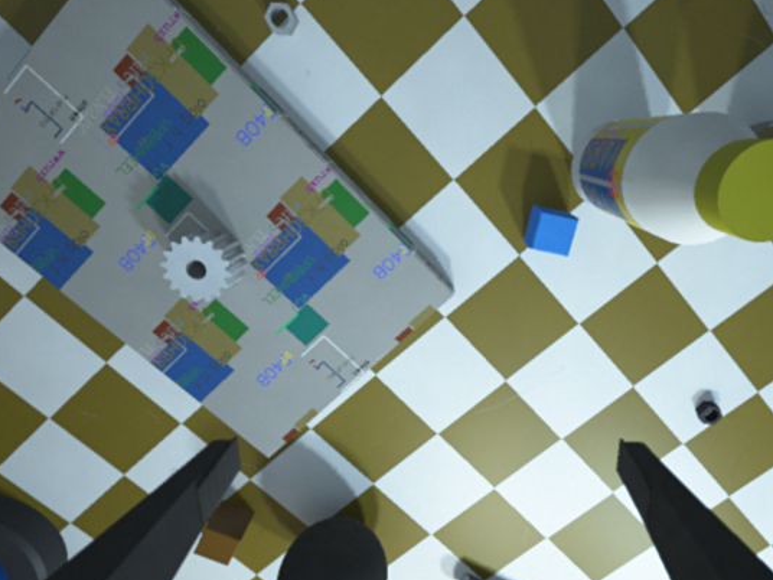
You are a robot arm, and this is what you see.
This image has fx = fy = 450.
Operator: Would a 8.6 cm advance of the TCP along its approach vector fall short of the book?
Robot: Yes.
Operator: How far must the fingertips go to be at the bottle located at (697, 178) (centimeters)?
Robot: It's 11.7 cm.
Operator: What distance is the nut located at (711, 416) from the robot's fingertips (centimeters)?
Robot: Around 26.9 cm, I'd say.
